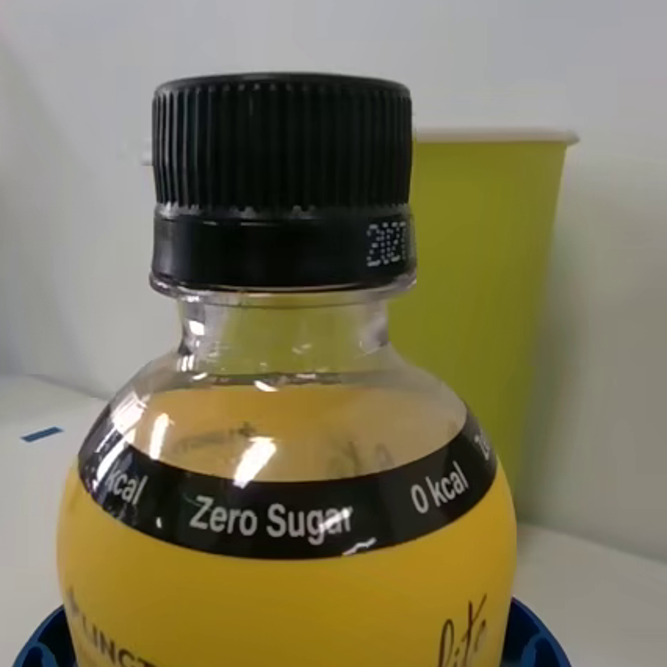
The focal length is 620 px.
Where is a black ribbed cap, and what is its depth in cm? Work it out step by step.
Location: (235, 180)
Opposite edges: (283, 74), (283, 288)
Span in pixels = 288 - 74 = 214 px
True span ~ 2.7 cm
Depth = focal length * true span / span in pixels = 620 * 2.7 / 214 = 7.8 cm
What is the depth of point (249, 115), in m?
0.078
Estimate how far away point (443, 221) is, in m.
0.223
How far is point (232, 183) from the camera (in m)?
0.081
